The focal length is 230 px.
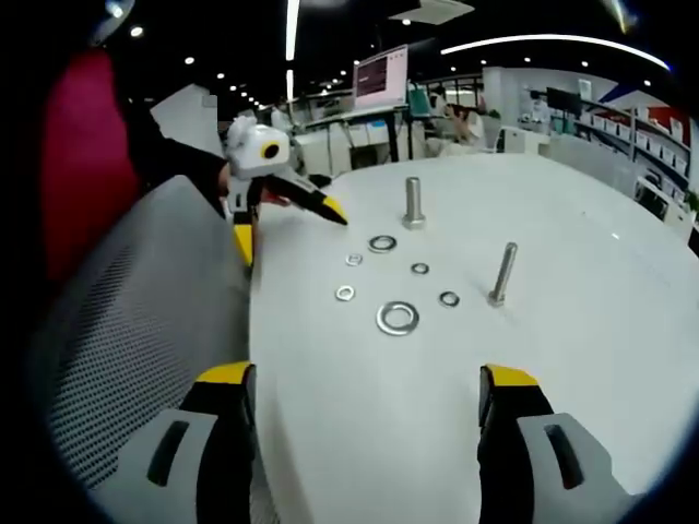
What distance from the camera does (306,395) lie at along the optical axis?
0.474 feet

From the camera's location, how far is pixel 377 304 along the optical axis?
209 mm

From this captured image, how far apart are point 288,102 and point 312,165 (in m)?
3.01

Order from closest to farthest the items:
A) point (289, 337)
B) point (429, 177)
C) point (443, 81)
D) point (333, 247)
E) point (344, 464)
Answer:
point (344, 464), point (289, 337), point (333, 247), point (429, 177), point (443, 81)

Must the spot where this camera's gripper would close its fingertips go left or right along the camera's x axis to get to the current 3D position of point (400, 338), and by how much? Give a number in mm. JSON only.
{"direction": "right", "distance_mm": 30}

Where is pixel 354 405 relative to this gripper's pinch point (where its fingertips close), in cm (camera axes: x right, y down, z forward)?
(-0.6, 3.2, 1.0)

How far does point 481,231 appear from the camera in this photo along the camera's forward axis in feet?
0.93

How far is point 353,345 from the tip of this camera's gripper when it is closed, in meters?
0.05

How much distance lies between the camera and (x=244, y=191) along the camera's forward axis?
246mm

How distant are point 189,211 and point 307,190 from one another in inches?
6.52

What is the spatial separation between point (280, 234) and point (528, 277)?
0.34m

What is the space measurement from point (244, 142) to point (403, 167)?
46.0 cm

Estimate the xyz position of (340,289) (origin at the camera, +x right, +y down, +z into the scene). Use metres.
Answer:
(-0.017, 0.024, 0.230)

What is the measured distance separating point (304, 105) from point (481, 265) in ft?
15.18

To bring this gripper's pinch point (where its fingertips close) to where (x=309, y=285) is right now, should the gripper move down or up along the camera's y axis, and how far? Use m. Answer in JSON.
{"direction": "up", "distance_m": 0.041}

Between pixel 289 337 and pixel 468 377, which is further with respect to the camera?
pixel 289 337

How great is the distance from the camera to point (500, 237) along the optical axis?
26.6 centimetres

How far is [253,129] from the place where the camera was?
22.5 centimetres

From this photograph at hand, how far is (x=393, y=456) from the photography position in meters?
0.10

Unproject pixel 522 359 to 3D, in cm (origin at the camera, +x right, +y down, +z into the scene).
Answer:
(12.8, 7.3, 13.5)

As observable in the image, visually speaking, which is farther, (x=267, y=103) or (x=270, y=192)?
(x=267, y=103)

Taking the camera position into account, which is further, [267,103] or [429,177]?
[267,103]

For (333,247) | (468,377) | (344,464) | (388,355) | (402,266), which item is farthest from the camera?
(333,247)

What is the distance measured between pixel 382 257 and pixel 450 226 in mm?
116

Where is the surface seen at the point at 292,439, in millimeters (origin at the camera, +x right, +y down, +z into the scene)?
(-43, 115, 117)

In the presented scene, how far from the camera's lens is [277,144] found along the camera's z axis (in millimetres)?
236

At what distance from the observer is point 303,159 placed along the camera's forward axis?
1.98 m
